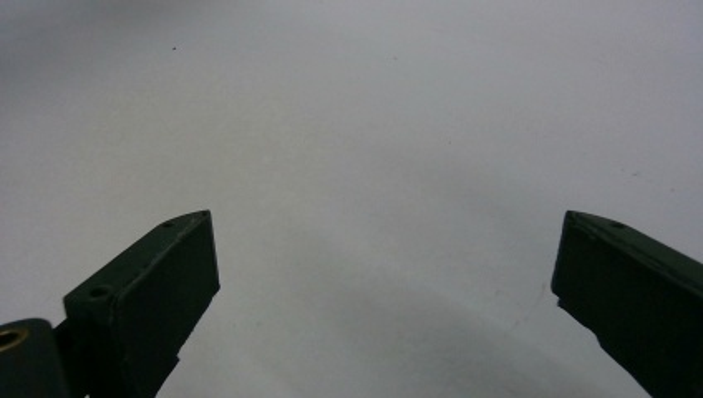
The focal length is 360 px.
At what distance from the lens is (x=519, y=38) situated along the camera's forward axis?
24.0 cm

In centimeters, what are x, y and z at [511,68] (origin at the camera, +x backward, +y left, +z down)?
(-22.0, -9.9, -8.1)

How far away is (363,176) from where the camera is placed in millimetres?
173

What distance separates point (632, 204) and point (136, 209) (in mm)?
224

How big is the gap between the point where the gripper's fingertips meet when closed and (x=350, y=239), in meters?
0.04

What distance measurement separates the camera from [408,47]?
24.1 centimetres

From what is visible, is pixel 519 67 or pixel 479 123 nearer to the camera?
pixel 479 123

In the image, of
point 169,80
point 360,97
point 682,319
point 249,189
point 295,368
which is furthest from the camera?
point 169,80

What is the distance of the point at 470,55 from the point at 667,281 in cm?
19.9

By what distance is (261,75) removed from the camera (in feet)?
0.75

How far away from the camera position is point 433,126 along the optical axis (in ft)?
0.63

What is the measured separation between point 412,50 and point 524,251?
155mm

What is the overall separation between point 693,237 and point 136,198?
0.798ft

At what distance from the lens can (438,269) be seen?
5.57 inches

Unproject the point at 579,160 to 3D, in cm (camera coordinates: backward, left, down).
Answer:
(-17.2, -11.0, -1.9)

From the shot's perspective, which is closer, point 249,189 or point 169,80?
point 249,189

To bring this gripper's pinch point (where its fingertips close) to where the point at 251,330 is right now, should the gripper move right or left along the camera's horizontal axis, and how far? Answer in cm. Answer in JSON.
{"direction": "left", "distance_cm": 4.5}

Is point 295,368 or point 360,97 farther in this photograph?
point 360,97

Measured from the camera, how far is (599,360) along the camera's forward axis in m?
0.12

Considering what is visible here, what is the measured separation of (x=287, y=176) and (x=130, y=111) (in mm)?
116

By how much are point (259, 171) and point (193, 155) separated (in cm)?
4.0

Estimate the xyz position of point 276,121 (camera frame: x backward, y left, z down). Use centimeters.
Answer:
(-20.1, 4.1, -4.4)

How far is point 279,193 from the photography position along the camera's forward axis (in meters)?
0.17

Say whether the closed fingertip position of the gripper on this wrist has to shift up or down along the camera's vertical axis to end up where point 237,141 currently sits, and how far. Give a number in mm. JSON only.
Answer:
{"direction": "up", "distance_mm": 39}

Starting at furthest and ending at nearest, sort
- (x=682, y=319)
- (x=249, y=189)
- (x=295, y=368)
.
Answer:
1. (x=249, y=189)
2. (x=295, y=368)
3. (x=682, y=319)

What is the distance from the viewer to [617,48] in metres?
0.23

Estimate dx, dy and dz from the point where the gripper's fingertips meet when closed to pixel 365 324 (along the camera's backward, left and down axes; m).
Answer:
(-0.018, 0.003, 0.037)
